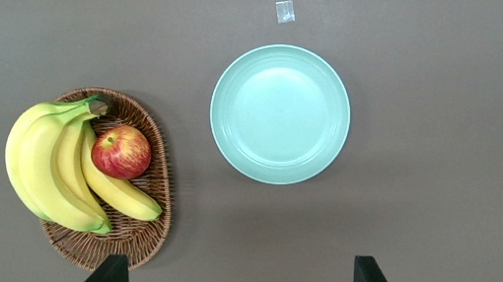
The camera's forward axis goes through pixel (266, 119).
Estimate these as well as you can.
(1) Locate the red-yellow apple relative to the gripper fingertips. Express the answer as x, y, z in millimeters on the camera axes x forward, y left, z up.
Solution: (346, 183, 21)
